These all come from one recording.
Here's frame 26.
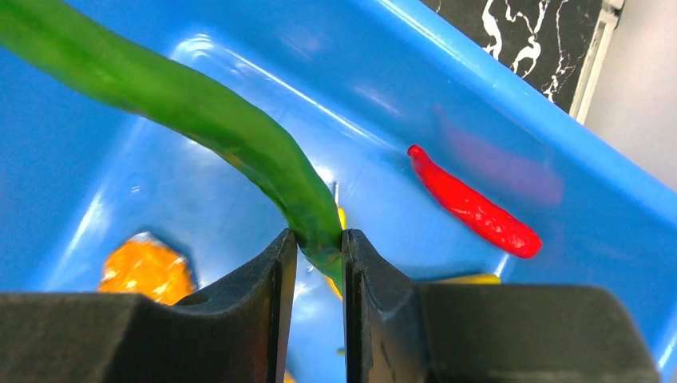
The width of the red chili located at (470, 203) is 2.7 centimeters.
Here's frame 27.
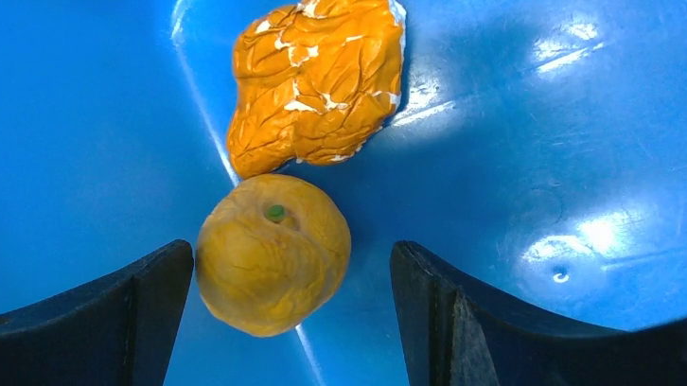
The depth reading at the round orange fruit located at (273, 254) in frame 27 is 13.6 centimeters.
